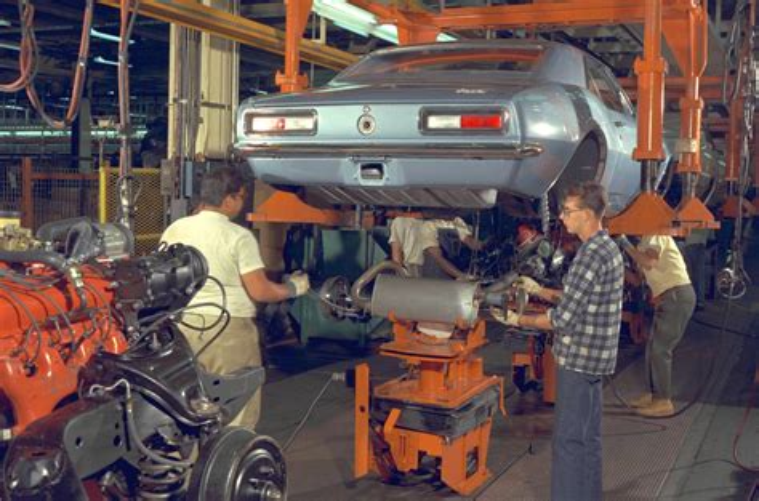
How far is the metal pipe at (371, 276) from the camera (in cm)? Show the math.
Opposite edges: (354, 305), (399, 264)
True size ≈ 33.1 cm
Size in the image = √((399 - 354)² + (305 - 264)²) = 61 px
Focal length ≈ 890 px
Depth = focal length × true size / size in the image = 890 × 33.1 / 61 = 482.9 cm
